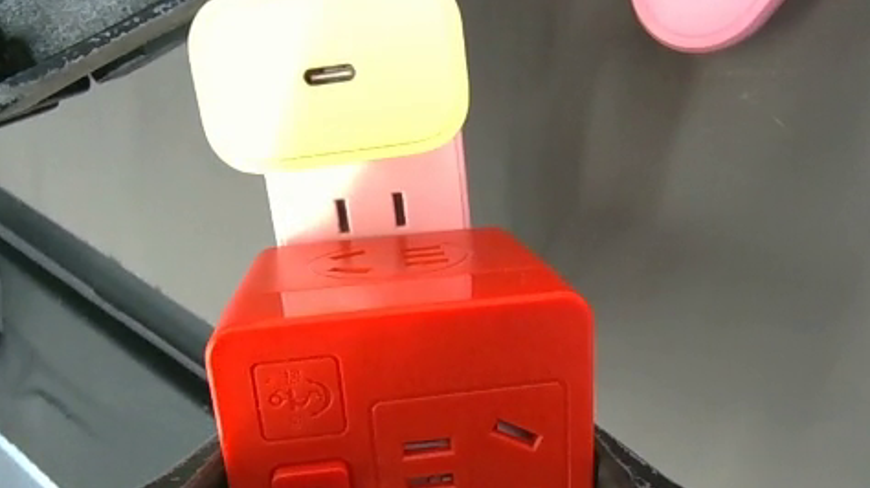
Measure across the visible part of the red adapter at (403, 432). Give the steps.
True size ≈ 5.6 cm
Endpoints: (224, 454), (592, 409)
Size in the image = sqrt((592 - 224)^2 + (454 - 409)^2) = 371 px
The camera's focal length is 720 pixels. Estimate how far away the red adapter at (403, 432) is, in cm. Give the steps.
Distance from the camera = focal length * true size / size in the image = 720 * 5.6 / 371 = 10.9 cm
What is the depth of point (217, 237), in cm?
28.4
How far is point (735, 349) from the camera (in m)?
0.183
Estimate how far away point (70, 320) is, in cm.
36.2
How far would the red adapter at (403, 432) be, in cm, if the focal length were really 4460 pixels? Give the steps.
Distance from the camera = focal length * true size / size in the image = 4460 * 5.6 / 371 = 67.3 cm
